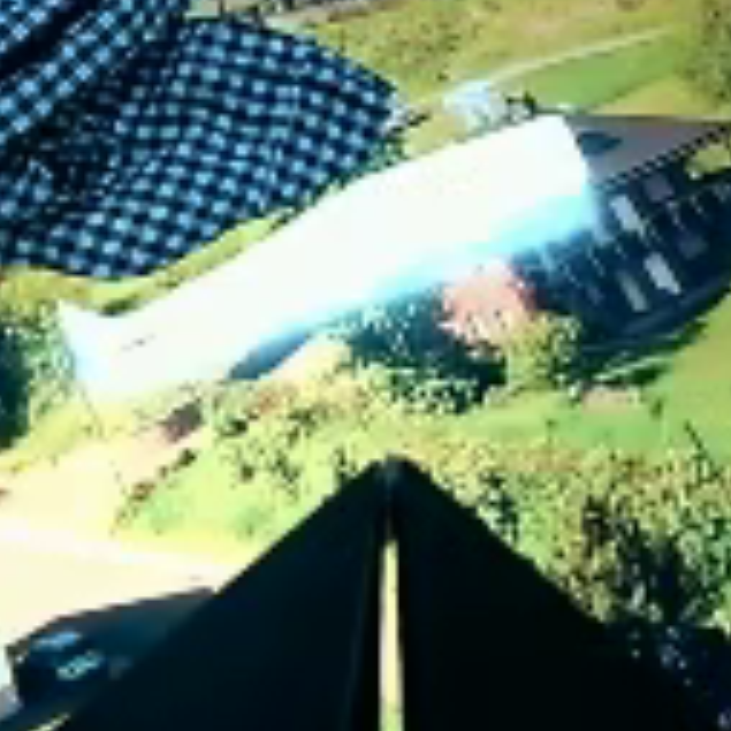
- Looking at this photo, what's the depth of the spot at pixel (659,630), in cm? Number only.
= 48.1
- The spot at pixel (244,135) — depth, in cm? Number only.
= 56.1
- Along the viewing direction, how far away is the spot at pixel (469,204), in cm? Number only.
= 55.6
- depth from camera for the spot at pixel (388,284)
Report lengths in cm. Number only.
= 54.0
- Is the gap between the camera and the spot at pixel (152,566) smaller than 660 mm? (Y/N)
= Y
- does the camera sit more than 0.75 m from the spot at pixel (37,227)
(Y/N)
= N
